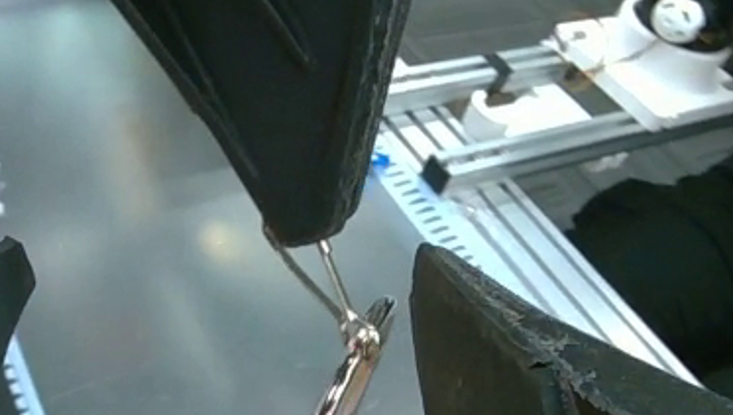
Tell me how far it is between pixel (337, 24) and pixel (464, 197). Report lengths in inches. Approx. 24.4 in
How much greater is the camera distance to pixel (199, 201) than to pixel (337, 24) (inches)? Approx. 20.0 in
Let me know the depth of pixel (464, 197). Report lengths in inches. Approx. 30.1 in
